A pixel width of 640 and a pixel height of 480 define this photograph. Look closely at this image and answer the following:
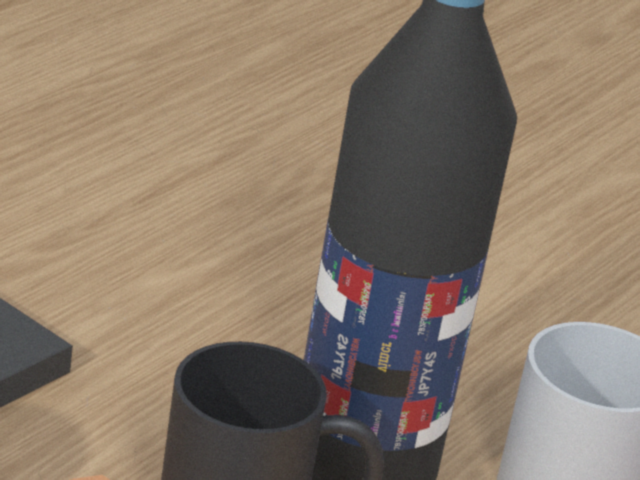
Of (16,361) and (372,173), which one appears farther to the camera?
(16,361)

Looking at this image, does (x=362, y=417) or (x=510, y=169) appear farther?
(x=510, y=169)

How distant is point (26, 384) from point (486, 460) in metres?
0.272

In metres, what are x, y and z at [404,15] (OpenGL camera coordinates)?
(0.072, 0.191, -1.663)

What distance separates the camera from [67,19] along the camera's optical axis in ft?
5.126

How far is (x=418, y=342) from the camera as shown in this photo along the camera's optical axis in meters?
1.039

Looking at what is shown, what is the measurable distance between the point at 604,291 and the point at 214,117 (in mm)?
327

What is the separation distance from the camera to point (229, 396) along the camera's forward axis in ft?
3.445

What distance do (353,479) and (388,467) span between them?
0.021 m

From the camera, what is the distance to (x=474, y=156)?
984mm

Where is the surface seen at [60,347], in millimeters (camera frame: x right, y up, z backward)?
(-152, -63, -1145)

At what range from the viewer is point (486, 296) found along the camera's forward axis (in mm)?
1301

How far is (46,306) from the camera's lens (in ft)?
3.992

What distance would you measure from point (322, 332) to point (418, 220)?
100mm

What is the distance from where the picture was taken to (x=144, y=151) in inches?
55.11

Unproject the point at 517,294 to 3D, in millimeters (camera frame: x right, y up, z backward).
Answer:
(132, -36, -1309)

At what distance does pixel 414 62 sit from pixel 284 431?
19.5cm

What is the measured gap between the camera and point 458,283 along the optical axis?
1.029m

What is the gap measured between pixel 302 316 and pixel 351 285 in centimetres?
22.0

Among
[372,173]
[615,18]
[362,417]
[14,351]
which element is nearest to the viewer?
[372,173]

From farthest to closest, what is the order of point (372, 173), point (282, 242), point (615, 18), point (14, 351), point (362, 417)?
point (615, 18) → point (282, 242) → point (14, 351) → point (362, 417) → point (372, 173)

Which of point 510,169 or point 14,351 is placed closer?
point 14,351

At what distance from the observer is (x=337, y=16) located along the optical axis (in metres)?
1.641
